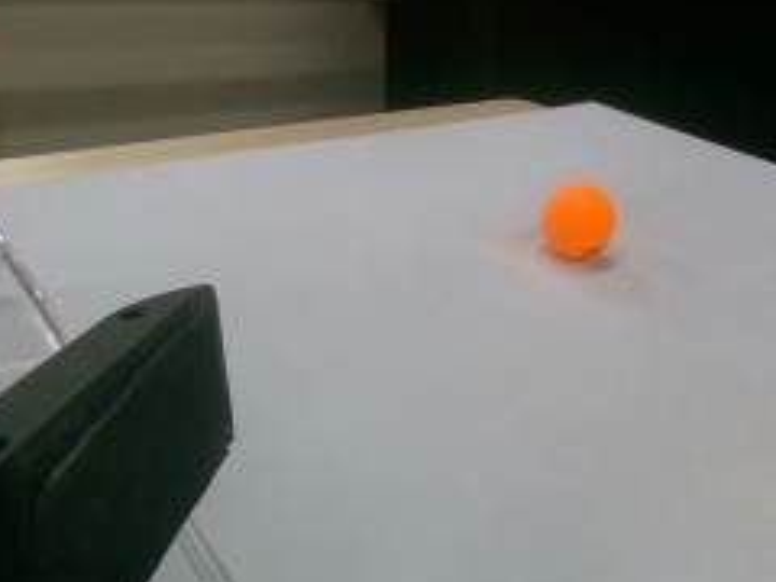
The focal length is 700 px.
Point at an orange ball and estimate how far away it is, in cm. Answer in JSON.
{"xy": [573, 218], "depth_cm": 36.5}
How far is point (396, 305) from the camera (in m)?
0.318
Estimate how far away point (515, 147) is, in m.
0.554
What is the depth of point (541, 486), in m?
0.230
